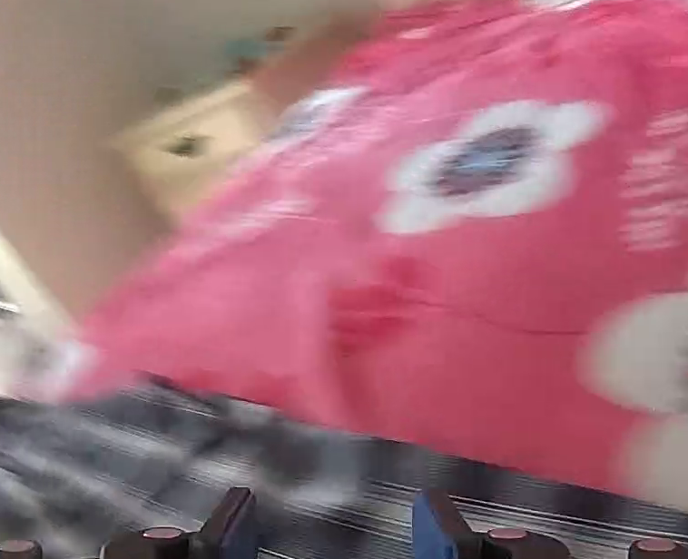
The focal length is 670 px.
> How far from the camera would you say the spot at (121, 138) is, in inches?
62.5
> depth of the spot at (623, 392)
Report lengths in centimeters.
33.4
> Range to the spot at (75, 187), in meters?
1.674
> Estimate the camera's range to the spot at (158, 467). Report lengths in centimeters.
47.7
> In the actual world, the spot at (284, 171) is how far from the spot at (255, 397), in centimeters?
45.4
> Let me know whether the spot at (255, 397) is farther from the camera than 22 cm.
yes
